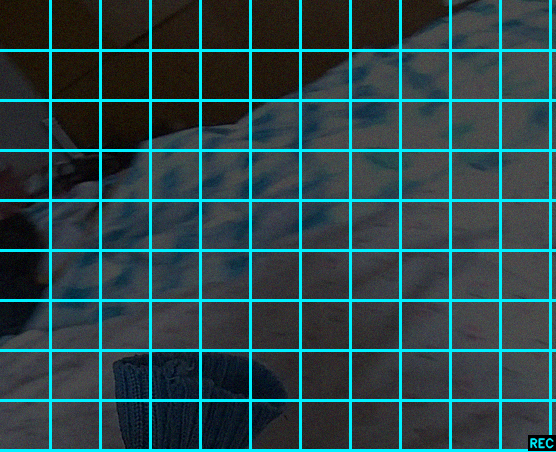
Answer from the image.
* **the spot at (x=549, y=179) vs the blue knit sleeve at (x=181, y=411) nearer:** The blue knit sleeve at (x=181, y=411)
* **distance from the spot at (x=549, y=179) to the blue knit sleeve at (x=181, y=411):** 50 cm
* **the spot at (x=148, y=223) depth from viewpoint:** 96 cm
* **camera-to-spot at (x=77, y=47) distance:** 221 cm
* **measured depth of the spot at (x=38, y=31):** 218 cm
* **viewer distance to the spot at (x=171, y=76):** 227 cm
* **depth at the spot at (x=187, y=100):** 232 cm
